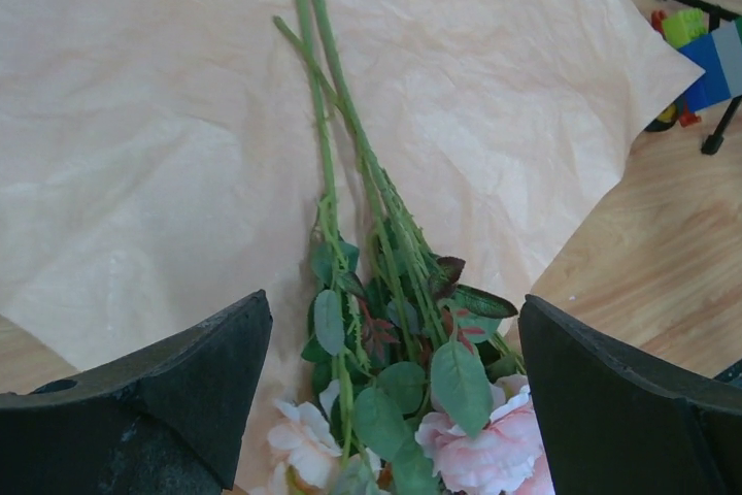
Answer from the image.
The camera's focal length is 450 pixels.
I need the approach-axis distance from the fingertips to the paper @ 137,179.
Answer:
10.5 cm
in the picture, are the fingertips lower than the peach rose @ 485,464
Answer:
no
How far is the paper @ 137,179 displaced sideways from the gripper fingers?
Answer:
left 14.5 cm
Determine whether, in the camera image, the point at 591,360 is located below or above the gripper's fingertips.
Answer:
below
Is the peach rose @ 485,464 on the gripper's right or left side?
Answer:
right
